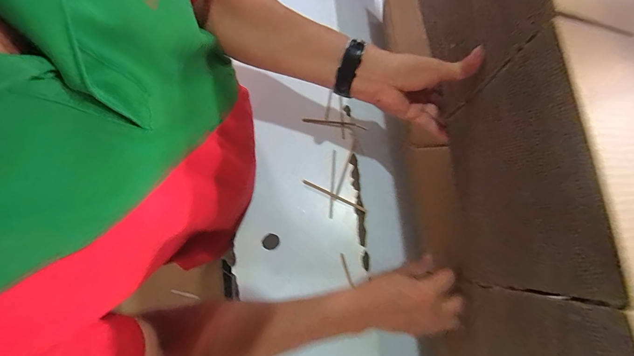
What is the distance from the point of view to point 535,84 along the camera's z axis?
257 mm

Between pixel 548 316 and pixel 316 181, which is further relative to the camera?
pixel 316 181

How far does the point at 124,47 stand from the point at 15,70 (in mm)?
75

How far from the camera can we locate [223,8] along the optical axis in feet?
1.049

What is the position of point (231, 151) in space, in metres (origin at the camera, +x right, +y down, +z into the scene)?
(-0.095, -0.029, 0.324)

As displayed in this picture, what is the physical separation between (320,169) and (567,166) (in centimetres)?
29.9

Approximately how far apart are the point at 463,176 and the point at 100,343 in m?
0.398

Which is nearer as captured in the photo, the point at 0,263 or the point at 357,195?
the point at 0,263

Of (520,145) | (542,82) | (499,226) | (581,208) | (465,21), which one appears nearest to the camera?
(581,208)

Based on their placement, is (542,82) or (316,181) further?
(316,181)

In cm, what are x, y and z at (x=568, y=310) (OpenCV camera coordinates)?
(20.2, 10.6, 23.5)

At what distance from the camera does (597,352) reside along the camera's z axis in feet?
0.702

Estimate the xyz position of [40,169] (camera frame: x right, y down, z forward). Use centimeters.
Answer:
(-13.6, -0.4, 14.5)

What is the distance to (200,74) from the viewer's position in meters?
0.293

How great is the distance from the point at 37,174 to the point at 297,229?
328 mm

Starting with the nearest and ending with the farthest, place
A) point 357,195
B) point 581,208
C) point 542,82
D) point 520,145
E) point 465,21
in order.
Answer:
point 581,208
point 542,82
point 520,145
point 465,21
point 357,195

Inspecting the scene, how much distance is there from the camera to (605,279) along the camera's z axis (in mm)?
206

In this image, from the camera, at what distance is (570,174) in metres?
0.227

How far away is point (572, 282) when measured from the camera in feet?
0.757

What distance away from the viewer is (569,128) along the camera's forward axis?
22.4cm

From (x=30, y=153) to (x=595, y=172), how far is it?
34.3 centimetres

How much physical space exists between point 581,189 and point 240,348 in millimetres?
326

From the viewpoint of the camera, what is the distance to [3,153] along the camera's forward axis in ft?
0.428
